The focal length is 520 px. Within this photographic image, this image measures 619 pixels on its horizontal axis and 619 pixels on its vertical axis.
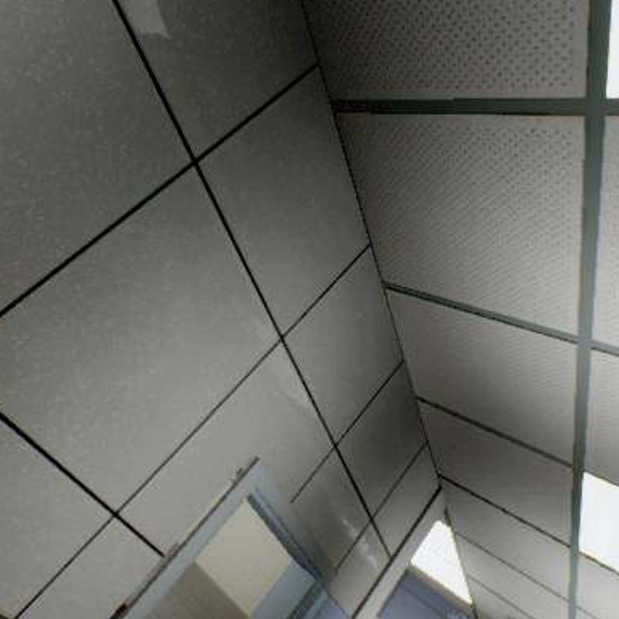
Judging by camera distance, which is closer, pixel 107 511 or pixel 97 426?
pixel 97 426

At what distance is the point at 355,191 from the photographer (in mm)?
2446

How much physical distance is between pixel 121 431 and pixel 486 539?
3599 millimetres

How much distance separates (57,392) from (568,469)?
261cm

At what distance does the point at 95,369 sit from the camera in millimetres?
1696

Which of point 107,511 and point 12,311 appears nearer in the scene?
point 12,311

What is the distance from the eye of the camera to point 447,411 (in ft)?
10.9

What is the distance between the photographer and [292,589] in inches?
126

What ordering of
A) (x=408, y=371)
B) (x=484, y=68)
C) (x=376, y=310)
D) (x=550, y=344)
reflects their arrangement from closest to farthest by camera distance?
(x=484, y=68) < (x=550, y=344) < (x=376, y=310) < (x=408, y=371)

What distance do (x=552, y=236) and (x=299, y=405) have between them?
135 cm

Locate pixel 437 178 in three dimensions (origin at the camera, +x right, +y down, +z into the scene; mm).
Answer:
(490, -513, 2073)

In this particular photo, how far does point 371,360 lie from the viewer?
2.98 meters

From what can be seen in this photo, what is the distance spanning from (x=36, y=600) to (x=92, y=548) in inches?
9.5

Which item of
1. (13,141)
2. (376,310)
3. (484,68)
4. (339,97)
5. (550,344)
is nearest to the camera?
(13,141)

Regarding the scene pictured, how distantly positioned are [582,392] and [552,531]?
5.15 feet

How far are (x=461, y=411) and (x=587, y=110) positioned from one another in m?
2.02

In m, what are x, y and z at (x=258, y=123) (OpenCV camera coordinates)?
(-0.20, -0.70, 1.93)

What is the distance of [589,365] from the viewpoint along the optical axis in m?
2.28

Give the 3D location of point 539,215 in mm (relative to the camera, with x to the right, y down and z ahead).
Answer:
(799, -332, 1906)

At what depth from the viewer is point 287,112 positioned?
2016 mm

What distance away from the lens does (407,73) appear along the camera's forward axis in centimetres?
184

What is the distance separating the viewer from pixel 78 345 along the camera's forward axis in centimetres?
163

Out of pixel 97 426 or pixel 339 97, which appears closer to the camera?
pixel 97 426
